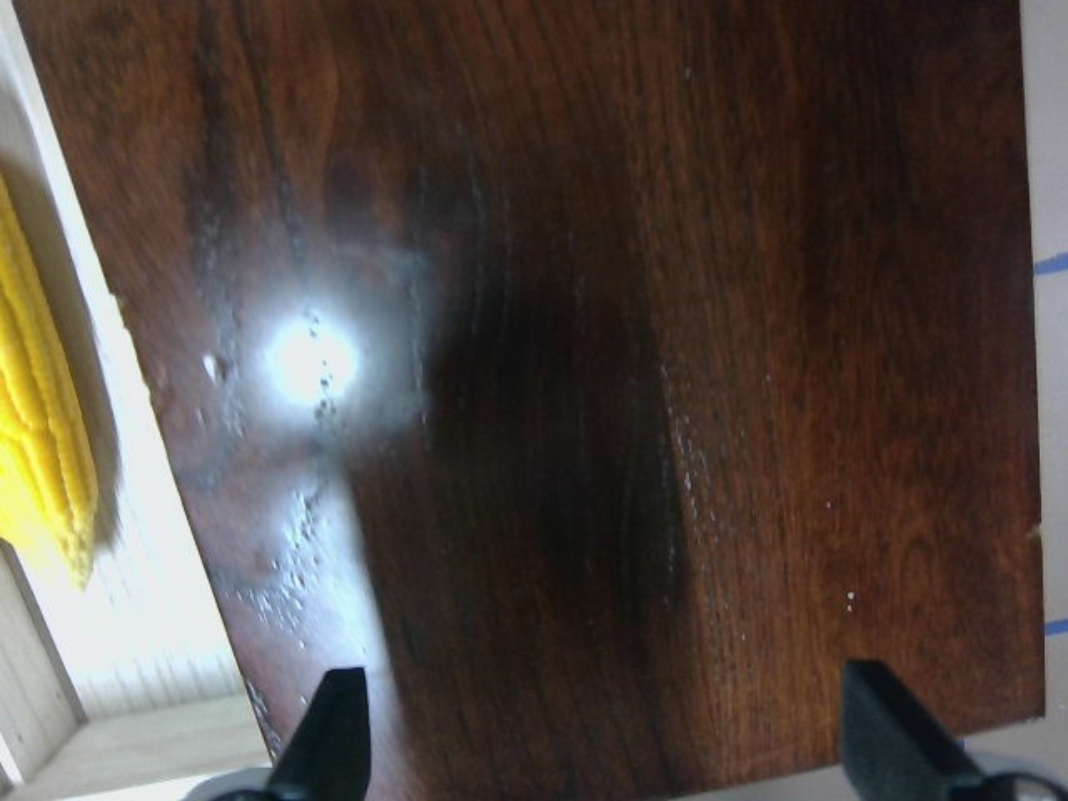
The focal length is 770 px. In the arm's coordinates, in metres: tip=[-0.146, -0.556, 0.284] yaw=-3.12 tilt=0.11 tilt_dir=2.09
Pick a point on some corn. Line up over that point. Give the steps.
Corn: pixel (45, 459)
Spot straight below the gripper: (566, 535)
Gap right in the image ≈ -0.184 m
Gap up in the image ≈ 0.017 m
Image right, in the arm's axes = (cos(yaw), sin(yaw)) = (cos(-3.12), sin(-3.12)) = (-1.000, -0.022)
Image up, in the arm's axes = (-sin(yaw), cos(yaw)) = (0.022, -1.000)
Move = gap right × image right + gap up × image up = -0.184 × (-1.000, -0.022) + 0.017 × (0.022, -1.000) = (0.184, -0.013) m
Target = tip + move = (-0.146, -0.556) + (0.184, -0.013) = (0.038, -0.569) m
Length of the move = √(0.184² + (-0.013)²) = 0.184 m
Lined up before the move (within 0.02 m)? 0.184 ≥ 0.02, so no
